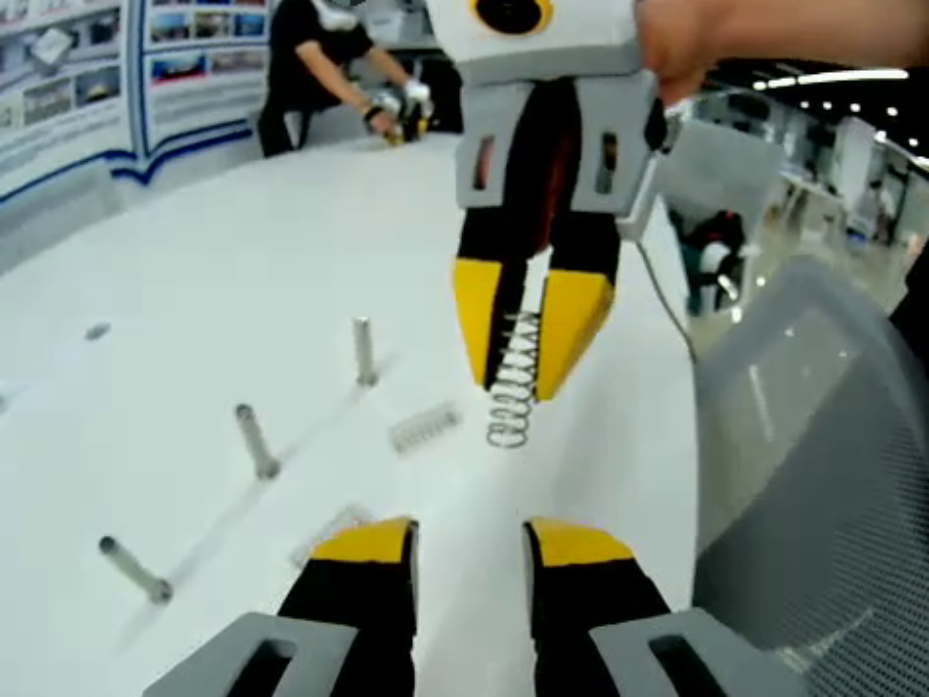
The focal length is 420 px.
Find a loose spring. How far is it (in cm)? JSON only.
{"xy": [427, 429], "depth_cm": 27.9}
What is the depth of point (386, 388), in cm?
32.3
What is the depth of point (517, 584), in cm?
19.3
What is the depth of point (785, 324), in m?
0.281
